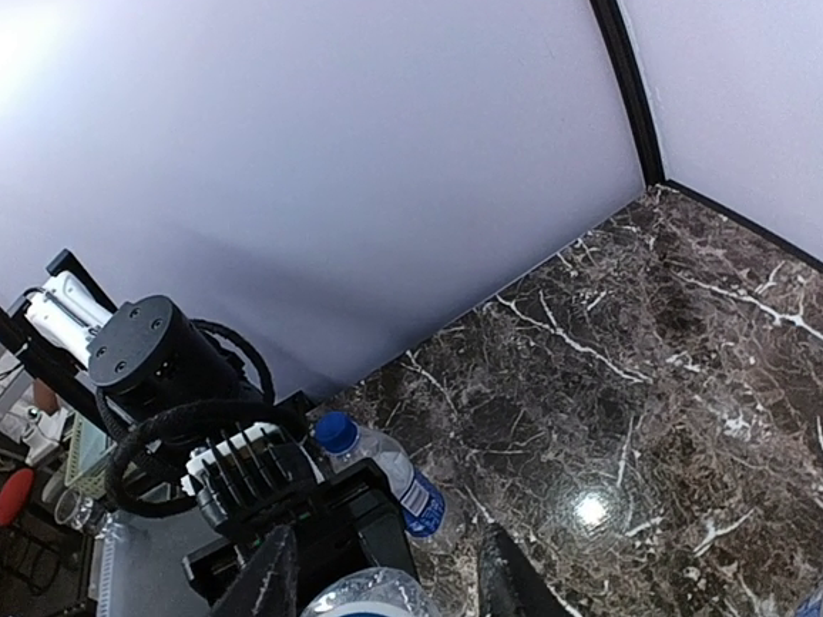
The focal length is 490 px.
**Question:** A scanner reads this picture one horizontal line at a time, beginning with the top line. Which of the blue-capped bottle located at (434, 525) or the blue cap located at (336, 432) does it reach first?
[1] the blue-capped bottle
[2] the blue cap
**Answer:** [2]

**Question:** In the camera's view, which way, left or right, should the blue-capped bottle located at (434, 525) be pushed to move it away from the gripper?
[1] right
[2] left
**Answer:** [1]

